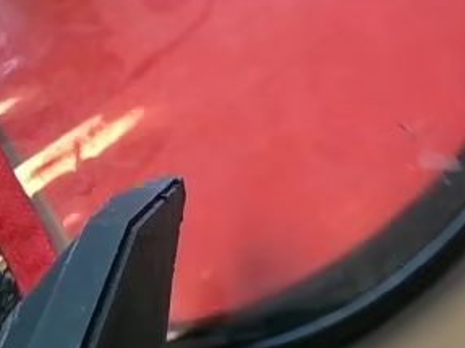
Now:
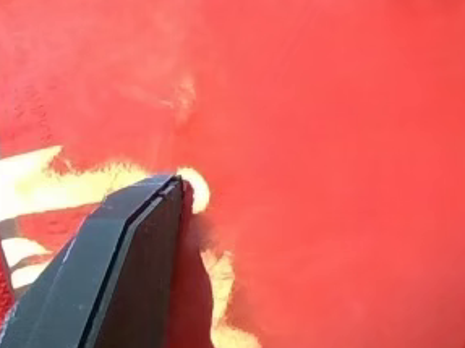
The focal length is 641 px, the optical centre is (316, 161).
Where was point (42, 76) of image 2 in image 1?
[14, 57]
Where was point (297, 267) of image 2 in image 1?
[224, 142]
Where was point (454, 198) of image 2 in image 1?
[333, 71]
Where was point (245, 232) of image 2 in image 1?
[181, 126]
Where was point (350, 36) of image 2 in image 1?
out of view
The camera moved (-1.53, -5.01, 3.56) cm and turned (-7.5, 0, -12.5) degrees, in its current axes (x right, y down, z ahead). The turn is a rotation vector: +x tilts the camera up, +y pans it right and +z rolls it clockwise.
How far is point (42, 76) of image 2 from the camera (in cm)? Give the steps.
In image 1: (14, 57)
Lens distortion: small
Without the rotation = (14, 57) rotated by (7.5, 0, 12.5) degrees = (43, -97)
Parallax in y = -97 - 76 = -173 px
Pixels from centre = -97 - 161 = -258 px
Depth = (focal length * move down - pixels from centre * move ahead) / parallax = (641 * (-5.01) - (-258) * 3.56) / (-173) = (-3211.41 - (-918.48)) / (-173) = -2292.93 / (-173) = 13.3 cm
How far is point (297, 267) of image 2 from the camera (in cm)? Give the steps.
In image 1: (224, 142)
Lens distortion: small
Without the rotation = (224, 142) rotated by (7.5, 0, 12.5) degrees = (238, 38)
Parallax in y = 38 - 267 = -229 px
Pixels from centre = 38 - 161 = -123 px
Depth = (focal length * move down - pixels from centre * move ahead) / parallax = (641 * (-5.01) - (-123) * 3.56) / (-229) = (-3211.41 - (-437.88)) / (-229) = -2773.53 / (-229) = 12.1 cm
